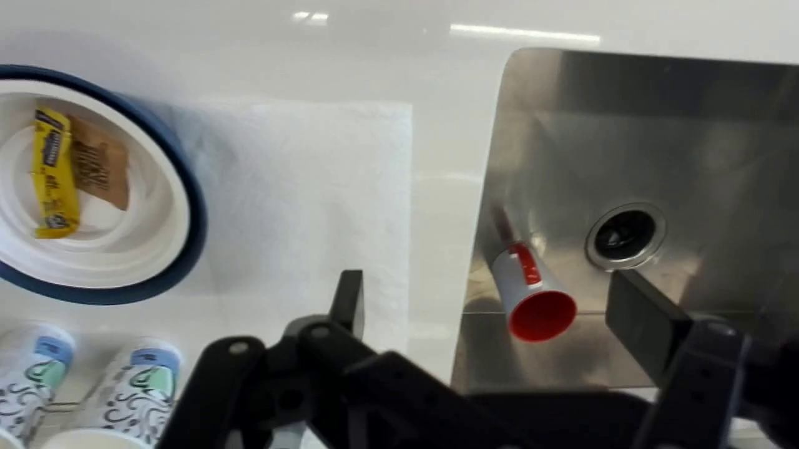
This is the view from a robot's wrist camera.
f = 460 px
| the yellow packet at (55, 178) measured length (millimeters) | 95 |
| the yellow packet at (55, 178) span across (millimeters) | 26 |
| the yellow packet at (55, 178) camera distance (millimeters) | 322 |
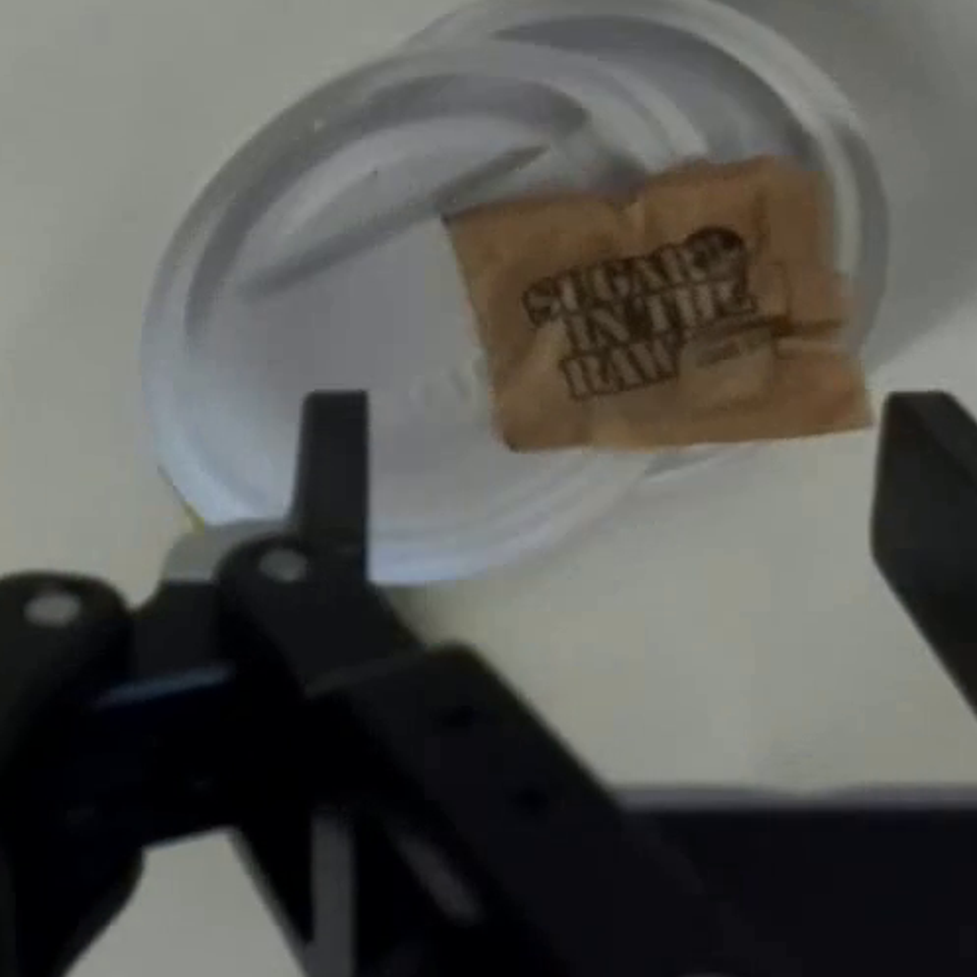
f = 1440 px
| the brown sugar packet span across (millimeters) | 58 |
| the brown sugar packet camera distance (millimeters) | 223 |
